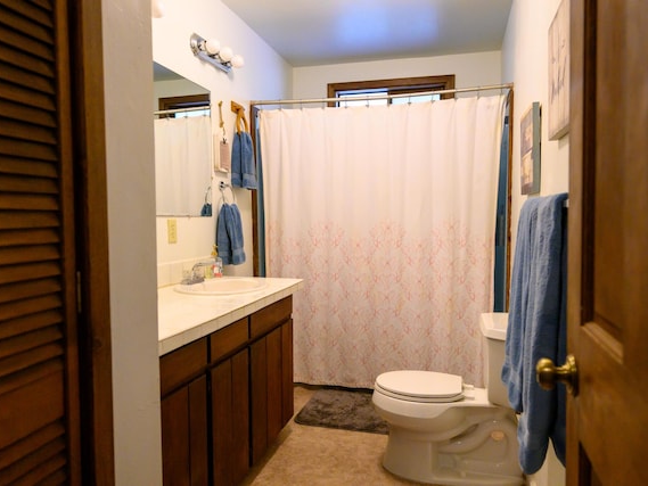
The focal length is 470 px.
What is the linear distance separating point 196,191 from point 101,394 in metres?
1.82

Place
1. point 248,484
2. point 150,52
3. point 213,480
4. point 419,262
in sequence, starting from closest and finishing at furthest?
point 150,52 < point 213,480 < point 248,484 < point 419,262

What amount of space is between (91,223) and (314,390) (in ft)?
8.61

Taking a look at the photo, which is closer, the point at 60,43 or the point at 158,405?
the point at 60,43

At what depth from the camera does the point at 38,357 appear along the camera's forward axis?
73cm

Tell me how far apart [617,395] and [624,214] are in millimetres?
230

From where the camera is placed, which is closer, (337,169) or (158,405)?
(158,405)

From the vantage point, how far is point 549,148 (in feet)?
5.56

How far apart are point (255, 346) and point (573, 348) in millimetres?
1413

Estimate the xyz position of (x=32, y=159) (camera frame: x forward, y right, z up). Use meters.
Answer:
(0.71, -0.45, 0.13)

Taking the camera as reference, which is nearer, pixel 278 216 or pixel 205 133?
pixel 205 133

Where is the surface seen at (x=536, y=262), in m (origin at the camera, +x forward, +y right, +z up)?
(1.20, 0.55, -0.05)

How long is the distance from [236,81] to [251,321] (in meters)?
1.72

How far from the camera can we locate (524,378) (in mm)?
1197

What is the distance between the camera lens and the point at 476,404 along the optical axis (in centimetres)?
209

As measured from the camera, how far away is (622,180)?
23.3 inches

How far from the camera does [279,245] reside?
327 centimetres

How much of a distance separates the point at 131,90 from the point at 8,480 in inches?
28.1

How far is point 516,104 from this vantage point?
2597 mm

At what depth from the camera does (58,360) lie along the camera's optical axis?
767 millimetres

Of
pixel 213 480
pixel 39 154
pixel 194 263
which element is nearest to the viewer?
pixel 39 154

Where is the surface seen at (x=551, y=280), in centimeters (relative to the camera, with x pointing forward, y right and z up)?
(111, 54, -9)

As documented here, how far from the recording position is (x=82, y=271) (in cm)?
80
